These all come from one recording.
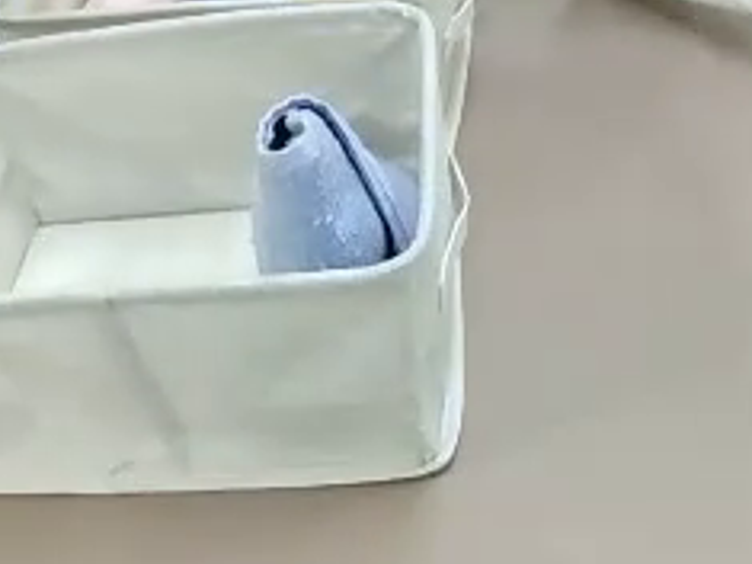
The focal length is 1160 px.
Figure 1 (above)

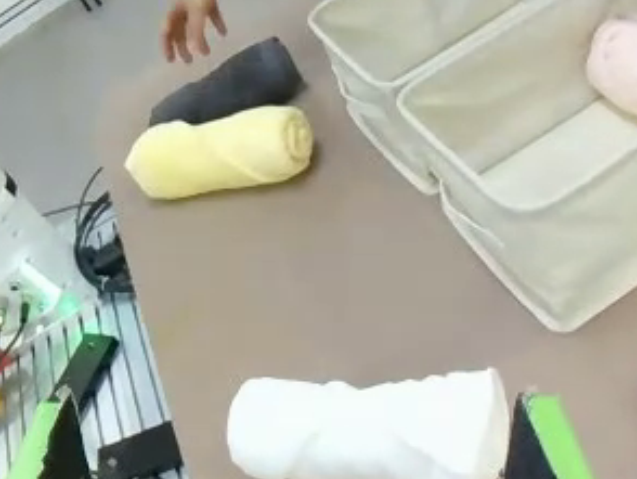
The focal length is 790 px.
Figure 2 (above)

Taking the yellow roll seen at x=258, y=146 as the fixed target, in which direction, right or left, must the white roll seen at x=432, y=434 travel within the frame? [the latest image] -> Left
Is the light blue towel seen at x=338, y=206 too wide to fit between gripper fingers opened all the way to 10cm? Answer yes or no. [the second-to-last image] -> No
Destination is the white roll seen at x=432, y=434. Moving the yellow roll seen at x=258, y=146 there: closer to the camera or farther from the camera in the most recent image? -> Closer
